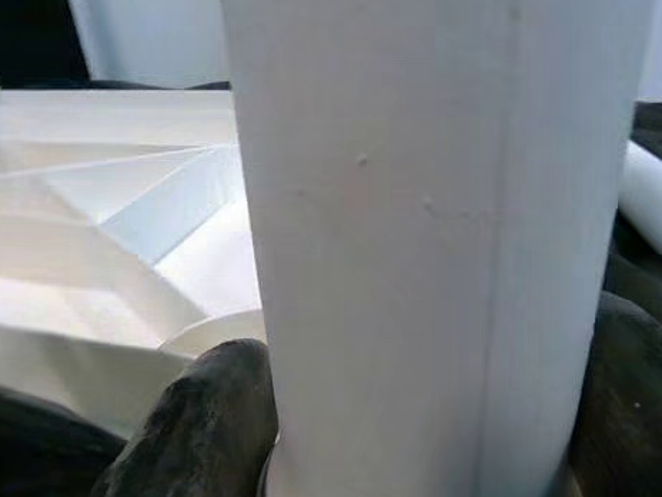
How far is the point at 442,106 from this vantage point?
0.166ft

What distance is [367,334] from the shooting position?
5.6 centimetres

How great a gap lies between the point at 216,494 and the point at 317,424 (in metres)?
0.01

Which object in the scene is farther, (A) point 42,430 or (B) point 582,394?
(A) point 42,430

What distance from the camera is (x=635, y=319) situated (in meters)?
0.07

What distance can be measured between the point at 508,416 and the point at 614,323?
2.0 centimetres

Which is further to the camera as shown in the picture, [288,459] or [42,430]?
[42,430]

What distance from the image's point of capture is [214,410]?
0.07m

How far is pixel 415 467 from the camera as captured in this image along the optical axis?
0.06 meters

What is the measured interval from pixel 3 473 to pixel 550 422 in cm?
11.7

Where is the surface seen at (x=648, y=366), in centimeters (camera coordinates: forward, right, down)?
(6.3, 3.5, 1.3)

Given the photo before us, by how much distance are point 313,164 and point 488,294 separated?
0.02 meters

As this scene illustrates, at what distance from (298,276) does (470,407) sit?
22 mm

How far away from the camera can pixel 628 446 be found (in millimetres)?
59

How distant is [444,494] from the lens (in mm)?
61

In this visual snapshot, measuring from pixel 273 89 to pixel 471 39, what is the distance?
0.71 inches

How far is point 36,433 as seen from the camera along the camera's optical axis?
0.12 m

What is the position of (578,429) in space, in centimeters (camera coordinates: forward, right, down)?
(6.6, 2.9, 2.1)

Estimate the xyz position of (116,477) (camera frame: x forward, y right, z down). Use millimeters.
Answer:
(60, -22, 24)

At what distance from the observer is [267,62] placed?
0.05 meters

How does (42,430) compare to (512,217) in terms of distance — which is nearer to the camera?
(512,217)
